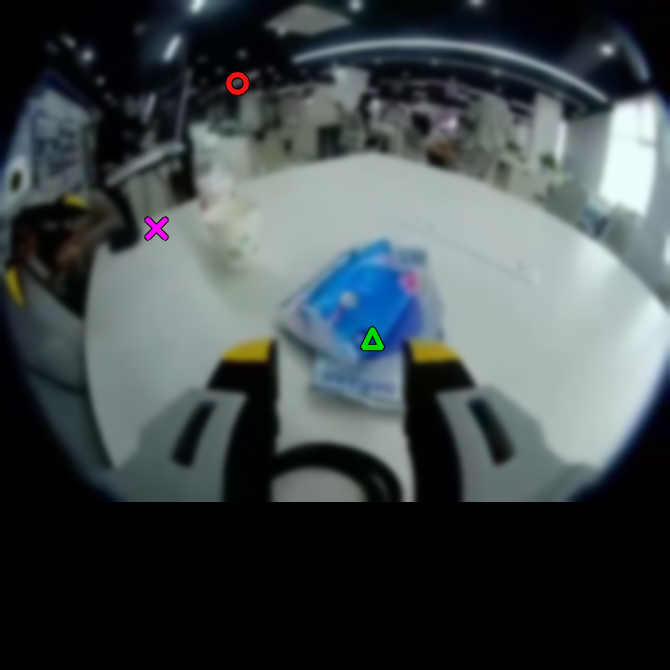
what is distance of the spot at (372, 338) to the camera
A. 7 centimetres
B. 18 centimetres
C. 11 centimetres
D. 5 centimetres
B.
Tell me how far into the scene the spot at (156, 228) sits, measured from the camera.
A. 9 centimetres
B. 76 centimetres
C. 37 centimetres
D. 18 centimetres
C.
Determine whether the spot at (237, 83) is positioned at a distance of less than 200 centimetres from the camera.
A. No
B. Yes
A.
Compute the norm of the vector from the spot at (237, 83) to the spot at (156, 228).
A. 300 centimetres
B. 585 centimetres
B.
